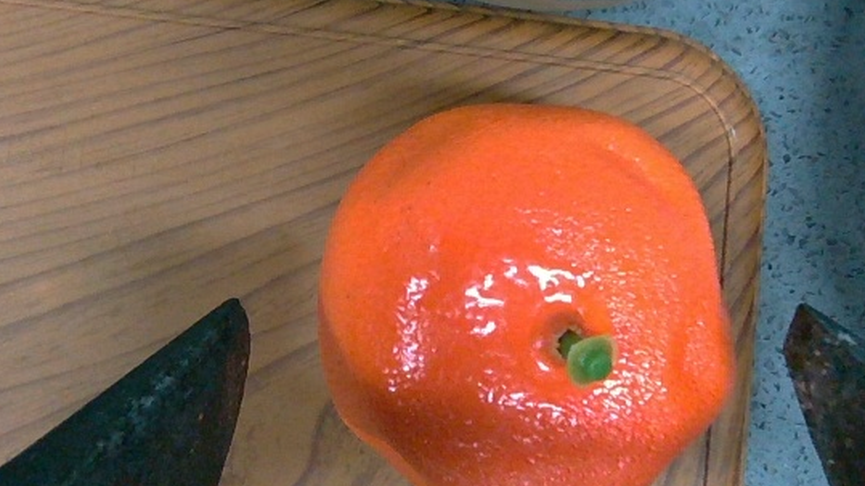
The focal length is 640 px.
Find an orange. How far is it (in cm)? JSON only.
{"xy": [511, 233], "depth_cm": 9.2}
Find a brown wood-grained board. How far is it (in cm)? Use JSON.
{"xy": [158, 132], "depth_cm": 14.3}
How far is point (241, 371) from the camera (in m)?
0.10
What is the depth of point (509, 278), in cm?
9.0
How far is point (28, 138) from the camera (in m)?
0.14
